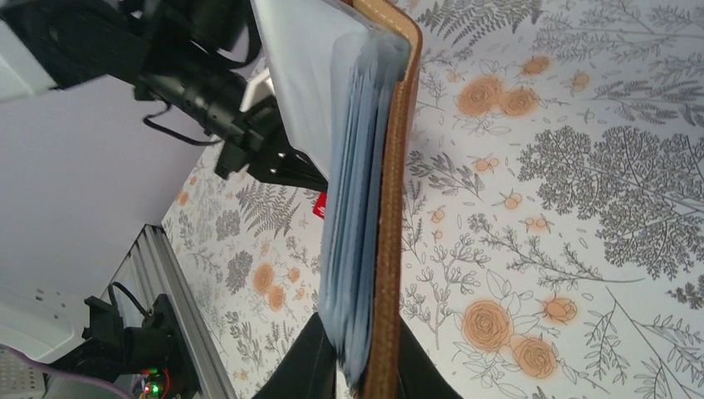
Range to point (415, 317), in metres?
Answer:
0.326 m
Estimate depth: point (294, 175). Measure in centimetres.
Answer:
33.1 cm
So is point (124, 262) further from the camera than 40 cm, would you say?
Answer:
yes
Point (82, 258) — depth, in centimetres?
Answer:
70.5 cm
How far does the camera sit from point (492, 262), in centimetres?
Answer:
30.0 cm
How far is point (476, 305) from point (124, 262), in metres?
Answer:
0.745 m
